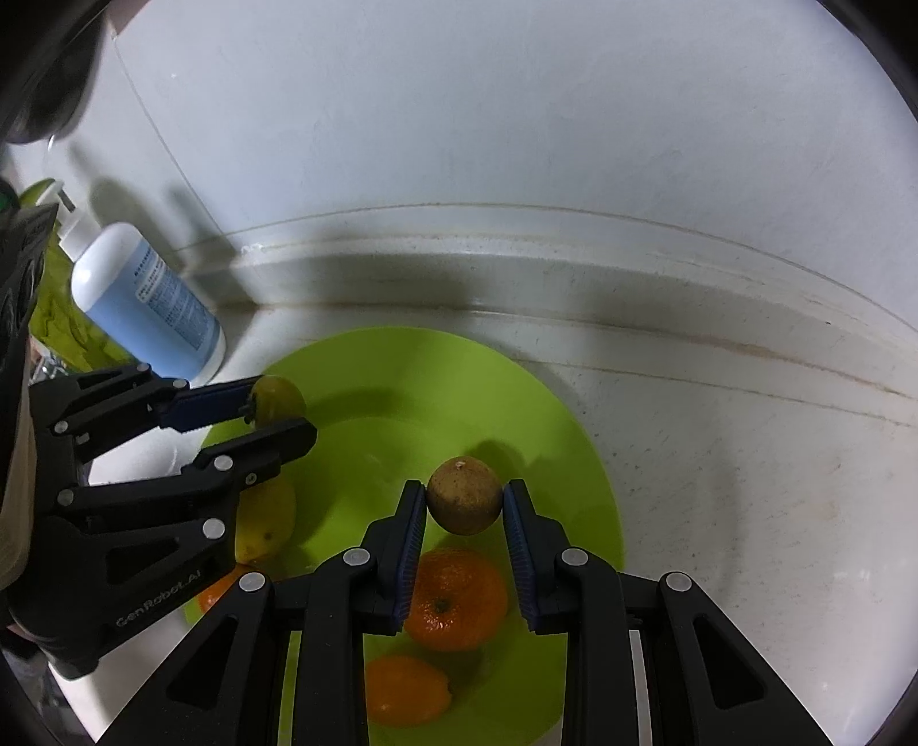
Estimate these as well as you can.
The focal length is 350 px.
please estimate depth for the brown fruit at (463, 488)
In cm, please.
11.3 centimeters
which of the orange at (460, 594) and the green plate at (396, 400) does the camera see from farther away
the green plate
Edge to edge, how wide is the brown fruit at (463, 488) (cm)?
2.6 centimeters
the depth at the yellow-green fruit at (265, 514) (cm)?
12.1 centimeters
